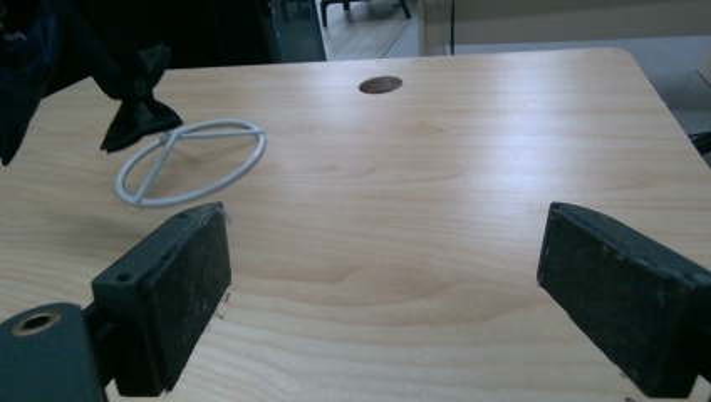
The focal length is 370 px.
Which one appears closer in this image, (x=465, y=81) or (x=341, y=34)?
(x=465, y=81)

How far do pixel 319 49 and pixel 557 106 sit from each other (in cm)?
190.9

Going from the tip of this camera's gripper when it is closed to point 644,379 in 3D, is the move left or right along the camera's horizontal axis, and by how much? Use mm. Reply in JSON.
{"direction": "right", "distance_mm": 44}

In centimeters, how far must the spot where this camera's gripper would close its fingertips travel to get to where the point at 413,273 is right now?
9.7

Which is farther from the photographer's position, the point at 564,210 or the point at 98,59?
the point at 98,59

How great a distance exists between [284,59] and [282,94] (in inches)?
52.11

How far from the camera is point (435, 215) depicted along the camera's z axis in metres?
0.23

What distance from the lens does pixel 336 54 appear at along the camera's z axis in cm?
254.2

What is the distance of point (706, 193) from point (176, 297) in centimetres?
28.1

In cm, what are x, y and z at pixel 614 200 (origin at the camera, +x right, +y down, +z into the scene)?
(15.8, 0.0, 22.0)

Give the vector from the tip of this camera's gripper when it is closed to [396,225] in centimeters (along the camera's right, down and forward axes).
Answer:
(1.8, 0.9, 11.9)

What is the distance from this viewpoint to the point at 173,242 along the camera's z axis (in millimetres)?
73

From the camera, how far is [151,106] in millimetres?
223

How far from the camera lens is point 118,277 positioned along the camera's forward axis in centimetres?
6.1

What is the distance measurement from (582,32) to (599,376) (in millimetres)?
1439

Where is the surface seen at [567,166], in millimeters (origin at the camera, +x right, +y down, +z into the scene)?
(147, -24, 251)

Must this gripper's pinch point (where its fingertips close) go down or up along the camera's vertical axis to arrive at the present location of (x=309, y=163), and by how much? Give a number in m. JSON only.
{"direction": "up", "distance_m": 0.038}

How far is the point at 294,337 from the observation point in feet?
0.60

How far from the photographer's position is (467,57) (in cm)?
43.2

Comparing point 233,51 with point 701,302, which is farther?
point 233,51

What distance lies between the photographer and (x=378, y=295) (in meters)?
0.19

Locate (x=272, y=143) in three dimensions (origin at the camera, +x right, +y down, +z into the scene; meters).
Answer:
(-0.077, -0.054, 0.341)

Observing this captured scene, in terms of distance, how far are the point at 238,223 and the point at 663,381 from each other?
23.8cm

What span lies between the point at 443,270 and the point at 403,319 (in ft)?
0.12

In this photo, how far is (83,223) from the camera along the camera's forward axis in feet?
0.94

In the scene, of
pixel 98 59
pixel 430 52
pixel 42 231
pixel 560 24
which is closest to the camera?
pixel 98 59

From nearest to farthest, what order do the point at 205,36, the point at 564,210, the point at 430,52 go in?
the point at 564,210
the point at 205,36
the point at 430,52
